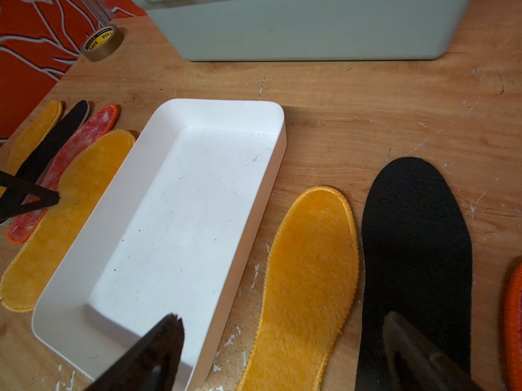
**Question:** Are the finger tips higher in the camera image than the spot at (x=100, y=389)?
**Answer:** Yes.

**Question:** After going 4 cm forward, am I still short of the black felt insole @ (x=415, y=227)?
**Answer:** yes

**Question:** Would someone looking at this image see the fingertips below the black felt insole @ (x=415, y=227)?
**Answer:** Yes.

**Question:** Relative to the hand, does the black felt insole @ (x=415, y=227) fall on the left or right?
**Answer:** For the black felt insole @ (x=415, y=227), it's right.

